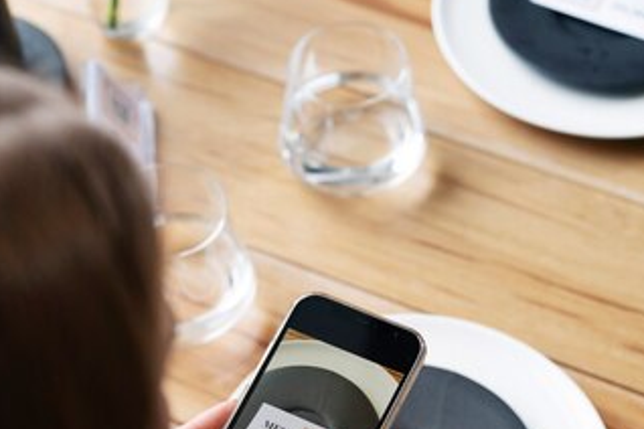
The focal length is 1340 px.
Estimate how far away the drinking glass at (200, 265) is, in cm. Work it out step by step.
Opposite edges: (180, 163), (215, 339)
True span ≈ 14.0 cm
Apparent span = √((215 − 180)² + (339 − 163)²) = 179 px
Depth = focal length × true span / apparent span = 1340 × 14.0 / 179 = 104.8 cm
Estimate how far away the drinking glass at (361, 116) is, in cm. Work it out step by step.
Opposite edges: (352, 21), (352, 191)
True span ≈ 14.8 cm
Apparent span = 191 − 21 = 170 px
Depth = focal length × true span / apparent span = 1340 × 14.8 / 170 = 116.7 cm
